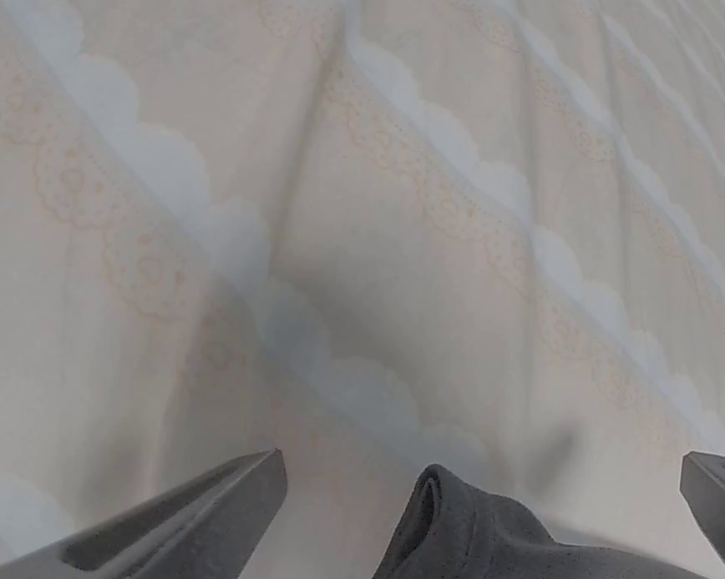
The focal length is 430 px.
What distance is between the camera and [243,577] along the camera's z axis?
91mm

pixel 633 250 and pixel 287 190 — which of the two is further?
pixel 633 250

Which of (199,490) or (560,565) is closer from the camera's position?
(199,490)

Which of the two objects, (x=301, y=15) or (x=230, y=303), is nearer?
(x=230, y=303)

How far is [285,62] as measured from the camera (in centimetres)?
12.1

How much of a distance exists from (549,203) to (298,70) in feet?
0.31

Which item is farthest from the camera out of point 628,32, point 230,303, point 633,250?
point 628,32

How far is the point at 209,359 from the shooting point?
0.10 m

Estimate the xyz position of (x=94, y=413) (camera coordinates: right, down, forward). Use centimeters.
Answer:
(-5.9, 2.7, 8.9)

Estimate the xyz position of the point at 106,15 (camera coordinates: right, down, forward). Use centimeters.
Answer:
(-7.9, -7.5, 10.7)

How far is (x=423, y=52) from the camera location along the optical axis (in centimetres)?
14.0

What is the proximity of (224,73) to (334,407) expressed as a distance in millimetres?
95

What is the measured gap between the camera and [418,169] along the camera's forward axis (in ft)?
0.42

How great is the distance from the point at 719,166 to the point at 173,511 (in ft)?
0.98

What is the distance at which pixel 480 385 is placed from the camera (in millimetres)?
120

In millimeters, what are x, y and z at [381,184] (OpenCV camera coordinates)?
(5, -30, 124)

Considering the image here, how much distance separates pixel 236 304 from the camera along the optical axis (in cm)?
10.3

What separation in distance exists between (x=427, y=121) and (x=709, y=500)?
0.429 feet

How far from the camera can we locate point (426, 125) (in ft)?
0.44

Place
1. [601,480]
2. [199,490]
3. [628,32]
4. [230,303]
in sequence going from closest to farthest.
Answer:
[199,490], [230,303], [601,480], [628,32]

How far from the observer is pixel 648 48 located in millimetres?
200

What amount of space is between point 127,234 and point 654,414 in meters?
0.18

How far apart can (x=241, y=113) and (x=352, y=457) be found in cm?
9.3
